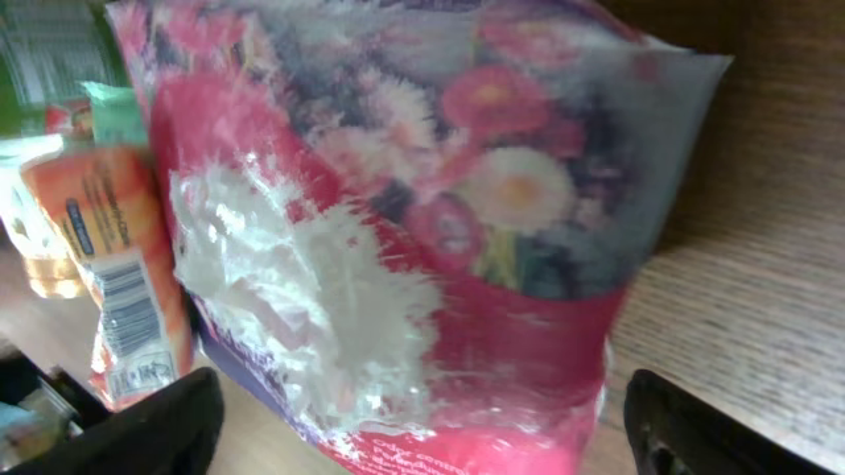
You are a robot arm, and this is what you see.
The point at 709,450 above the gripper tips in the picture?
No.

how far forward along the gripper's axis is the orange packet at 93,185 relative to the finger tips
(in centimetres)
About 3.2cm.

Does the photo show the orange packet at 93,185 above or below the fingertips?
In the photo, the orange packet at 93,185 is above the fingertips.

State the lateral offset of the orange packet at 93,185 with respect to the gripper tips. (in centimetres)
For the orange packet at 93,185: 8.4cm to the left.

